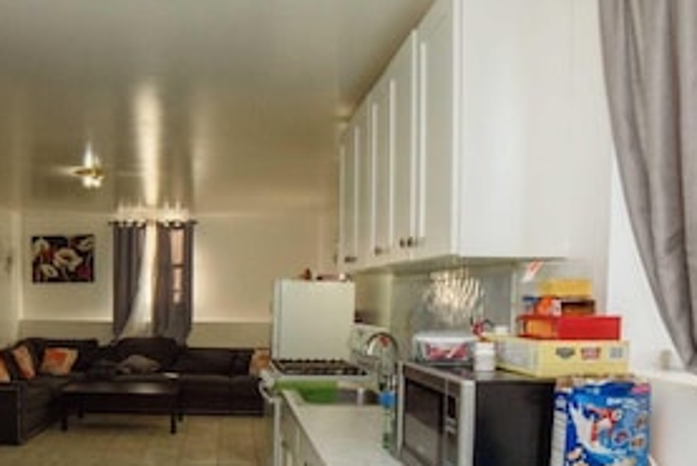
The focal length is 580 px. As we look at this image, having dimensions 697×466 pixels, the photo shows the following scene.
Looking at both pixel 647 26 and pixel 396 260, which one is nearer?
pixel 647 26

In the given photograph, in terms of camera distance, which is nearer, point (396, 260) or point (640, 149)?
point (640, 149)

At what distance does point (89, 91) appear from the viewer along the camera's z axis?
2.84 metres

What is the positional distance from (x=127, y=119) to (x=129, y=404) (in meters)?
3.43

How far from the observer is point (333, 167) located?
4762mm

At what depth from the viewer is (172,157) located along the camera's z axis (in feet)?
14.3

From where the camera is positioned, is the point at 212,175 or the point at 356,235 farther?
the point at 212,175

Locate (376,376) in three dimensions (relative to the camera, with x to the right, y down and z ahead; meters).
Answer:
(0.11, 0.73, 2.91)

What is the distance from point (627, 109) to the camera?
1530mm

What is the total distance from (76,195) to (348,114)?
3.79 meters

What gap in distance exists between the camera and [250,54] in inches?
99.2

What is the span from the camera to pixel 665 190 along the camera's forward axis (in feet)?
4.56

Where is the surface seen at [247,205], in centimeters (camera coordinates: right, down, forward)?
(-123, -27, 676)

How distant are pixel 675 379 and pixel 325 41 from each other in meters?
1.68

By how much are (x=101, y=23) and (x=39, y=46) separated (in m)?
0.37

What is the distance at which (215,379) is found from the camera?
6250 mm

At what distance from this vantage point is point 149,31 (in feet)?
7.33

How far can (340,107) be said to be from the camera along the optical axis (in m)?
3.27

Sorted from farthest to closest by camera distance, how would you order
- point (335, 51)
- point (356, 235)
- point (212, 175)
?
point (212, 175)
point (356, 235)
point (335, 51)

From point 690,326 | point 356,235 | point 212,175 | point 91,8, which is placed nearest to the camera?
point 690,326

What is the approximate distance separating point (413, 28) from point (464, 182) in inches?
30.5

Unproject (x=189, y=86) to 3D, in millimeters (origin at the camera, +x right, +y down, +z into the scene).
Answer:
(-790, -666, 2853)

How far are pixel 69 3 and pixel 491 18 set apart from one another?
1320mm
